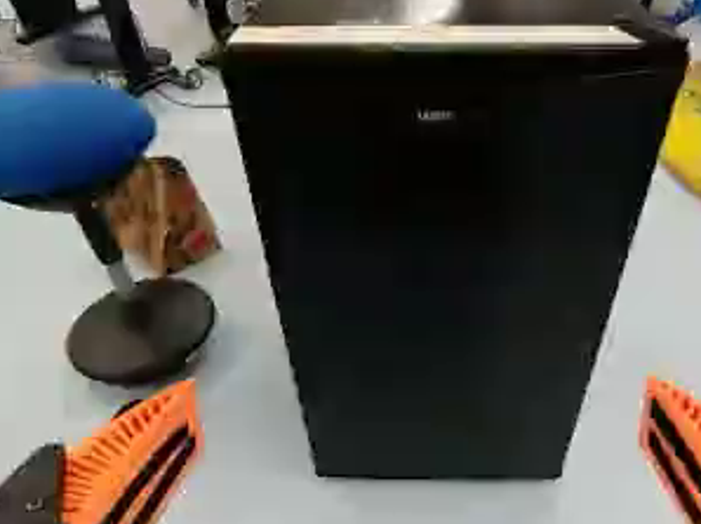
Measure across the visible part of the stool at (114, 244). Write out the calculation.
Actual span ≈ 58.3 cm
Opposite edges: (13, 89), (189, 359)
Span in pixels = √((189 − 13)² + (359 − 89)²) = 322 px
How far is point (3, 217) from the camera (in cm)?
172.9
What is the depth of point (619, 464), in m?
1.063
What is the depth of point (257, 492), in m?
1.029
